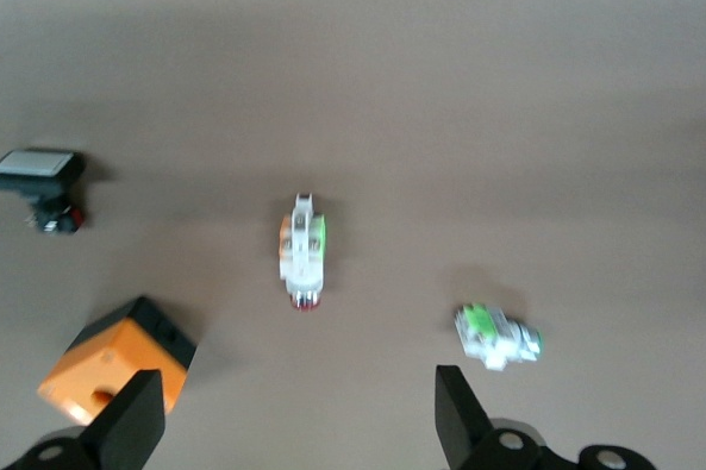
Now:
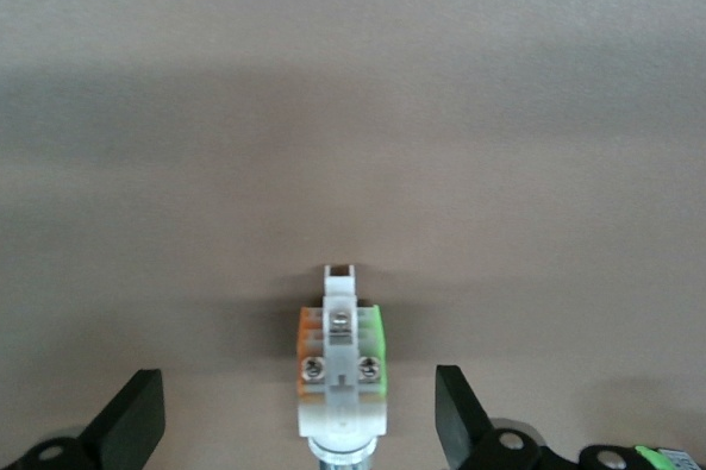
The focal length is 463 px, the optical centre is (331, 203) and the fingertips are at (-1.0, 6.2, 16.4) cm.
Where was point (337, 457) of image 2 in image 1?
[299, 290]
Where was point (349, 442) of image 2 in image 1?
[305, 282]
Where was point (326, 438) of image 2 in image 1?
[293, 279]
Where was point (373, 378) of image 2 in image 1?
[316, 249]
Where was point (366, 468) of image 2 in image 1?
[314, 299]
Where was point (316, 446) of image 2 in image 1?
[288, 283]
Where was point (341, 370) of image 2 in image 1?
[300, 244]
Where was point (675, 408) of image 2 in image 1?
[496, 283]
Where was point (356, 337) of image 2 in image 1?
[307, 227]
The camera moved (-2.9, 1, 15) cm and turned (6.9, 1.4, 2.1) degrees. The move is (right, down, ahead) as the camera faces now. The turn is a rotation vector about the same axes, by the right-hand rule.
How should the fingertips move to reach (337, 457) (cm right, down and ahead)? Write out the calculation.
Same point in image 1: (299, 290)
Lens distortion: small
Without the rotation = (299, 290) rotated by (-6.9, -1.4, -2.1) degrees = (291, 351)
Disparity in y = 351 − 457 = -106 px
Pixels from centre = 351 − 203 = 148 px
Depth = (focal length × move down − pixels from centre × move ahead) / disparity = (463 × 1 − 148 × 15) / (-106) = (463 − 2220) / (-106) = -1757 / (-106) = 16.6 cm
Right of the camera = (x − centre x) × depth / focal length = (337 − 331) × 16.6 / 463 = 0.2 cm
Down from the camera = (y − centre y) × depth / focal length = (457 − 203) × 16.6 / 463 = 9.1 cm
Offset = (right, down, depth) − fingertips = (0.2, 9.1, 16.6) − (-1.0, 6.2, 16.4) = (1.2, 2.9, 0.2) cm
Between the fingers? no
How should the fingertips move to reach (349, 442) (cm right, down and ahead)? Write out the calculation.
Same point in image 1: (305, 282)
Lens distortion: small
Without the rotation = (305, 282) rotated by (-6.9, -1.4, -2.1) degrees = (297, 342)
Disparity in y = 342 − 442 = -100 px
Pixels from centre = 342 − 203 = 139 px
Depth = (focal length × move down − pixels from centre × move ahead) / disparity = (463 × 1 − 139 × 15) / (-100) = (463 − 2085) / (-100) = -1622 / (-100) = 16.2 cm
Right of the camera = (x − centre x) × depth / focal length = (349 − 331) × 16.2 / 463 = 0.6 cm
Down from the camera = (y − centre y) × depth / focal length = (442 − 203) × 16.2 / 463 = 8.4 cm
Offset = (right, down, depth) − fingertips = (0.6, 8.4, 16.2) − (-1.0, 6.2, 16.4) = (1.6, 2.2, -0.2) cm
Between the fingers? no
